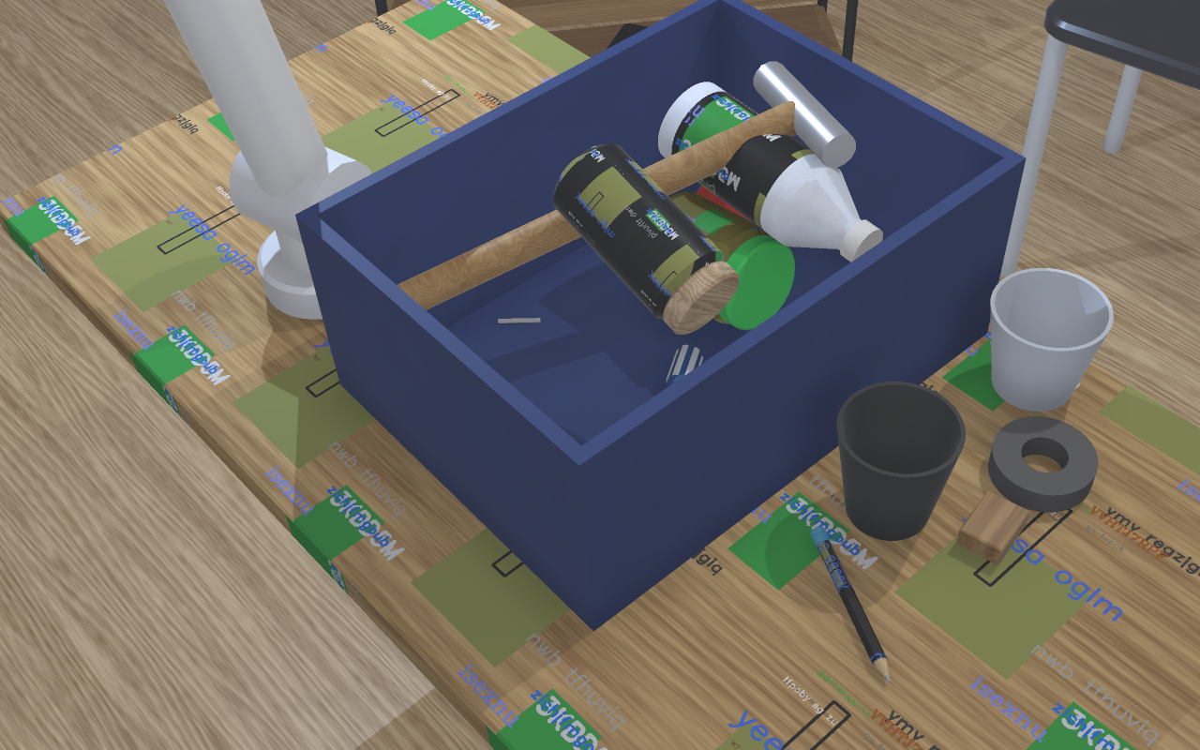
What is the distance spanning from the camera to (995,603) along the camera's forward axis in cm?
91.8

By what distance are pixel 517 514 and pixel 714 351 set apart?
0.244m

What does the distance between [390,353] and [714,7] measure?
39.8cm

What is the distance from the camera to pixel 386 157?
127.0 centimetres

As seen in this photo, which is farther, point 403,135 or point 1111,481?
point 403,135

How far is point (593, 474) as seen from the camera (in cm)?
80.9

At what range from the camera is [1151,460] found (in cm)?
99.3

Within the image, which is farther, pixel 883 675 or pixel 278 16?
pixel 278 16

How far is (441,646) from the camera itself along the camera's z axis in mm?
915

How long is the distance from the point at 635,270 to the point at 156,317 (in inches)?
17.33

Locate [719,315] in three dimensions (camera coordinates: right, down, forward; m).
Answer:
(0.088, -0.044, 1.038)

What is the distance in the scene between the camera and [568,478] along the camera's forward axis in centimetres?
81.5

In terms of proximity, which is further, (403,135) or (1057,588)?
(403,135)

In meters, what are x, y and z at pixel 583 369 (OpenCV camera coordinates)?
(-0.013, -0.004, 1.074)

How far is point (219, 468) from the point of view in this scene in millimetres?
1993

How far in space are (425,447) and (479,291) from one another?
169 mm

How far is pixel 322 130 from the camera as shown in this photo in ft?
4.269
